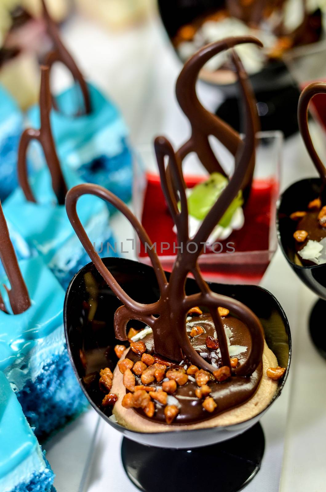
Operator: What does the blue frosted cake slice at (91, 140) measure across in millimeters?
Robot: It's about 53 mm across.
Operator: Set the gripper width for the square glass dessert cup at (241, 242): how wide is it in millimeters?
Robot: Just about 52 mm.
